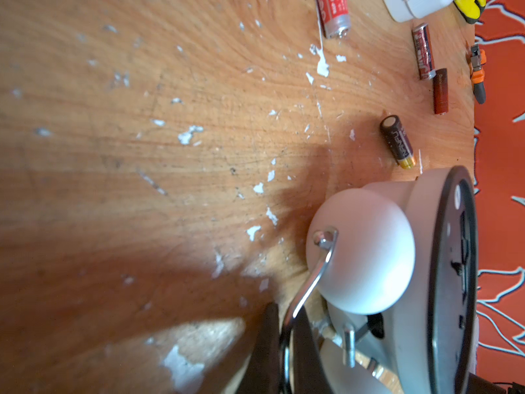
> Gripper-to-small brown cylinder at column 441, row 93 alignment offset, please. Give it in metres.
0.180 m to the right / 0.065 m up
> Gripper-to-thin metal handle at column 325, row 238 alignment offset, please. Give it in metres.
0.014 m to the right / 0.032 m up
> Gripper-to-red battery at column 332, row 18 alignment offset, please. Give it in metres.
0.021 m to the right / 0.111 m up
> If the end effector travels 0.04 m straight along where it's pointed, does it stop short of the red battery at column 332, row 18? (yes/no)
yes
> What is the forward (approach-axis) distance from the jaw tips to the thin metal handle at column 325, row 238 (metres)?
around 0.009 m
